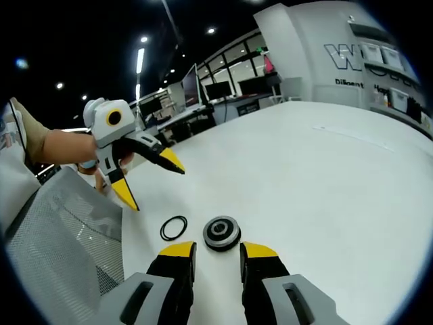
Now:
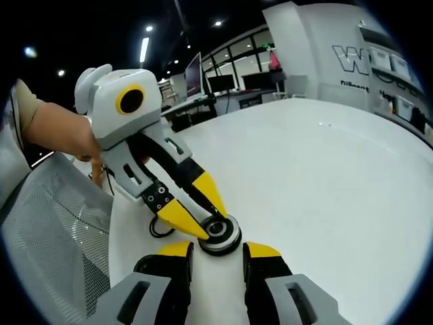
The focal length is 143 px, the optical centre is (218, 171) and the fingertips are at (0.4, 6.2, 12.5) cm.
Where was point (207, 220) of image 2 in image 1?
[211, 221]
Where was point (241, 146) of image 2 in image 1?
[240, 154]
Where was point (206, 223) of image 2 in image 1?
[211, 224]
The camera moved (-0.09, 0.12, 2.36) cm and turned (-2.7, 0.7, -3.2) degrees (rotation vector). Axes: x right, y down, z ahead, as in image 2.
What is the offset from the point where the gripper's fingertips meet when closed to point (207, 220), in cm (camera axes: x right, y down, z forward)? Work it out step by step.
In image 1: (211, 221)
Lens distortion: small
Corrected for the turn = (211, 221) rotated by (2.7, -0.7, 3.2) degrees = (207, 213)
Shift in y = 213 - 220 = -7 px, too small to triangulate
Estimated depth ≈ 13.8 cm
Right of the camera ≈ -1.1 cm
Down from the camera ≈ 4.9 cm
Offset = (right, down, depth) - fingertips = (-1.1, 4.9, 13.8) - (0.4, 6.2, 12.5) = (-1.5, -1.3, 1.3) cm
Is that point where the fingertips would close? maybe
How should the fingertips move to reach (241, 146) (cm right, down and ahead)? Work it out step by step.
In image 1: (240, 154)
Lens distortion: small
Corrected for the turn = (240, 154) rotated by (2.7, -0.7, 3.2) degrees = (239, 148)
Shift in x = 239 - 241 = -2 px, too small to triangulate
Estimated depth ≈ 31.2 cm
Right of the camera ≈ 5.2 cm
Down from the camera ≈ -5.5 cm
Offset = (right, down, depth) - fingertips = (5.2, -5.5, 31.2) - (0.4, 6.2, 12.5) = (4.8, -11.7, 18.7) cm
Is that point where the fingertips would close? no
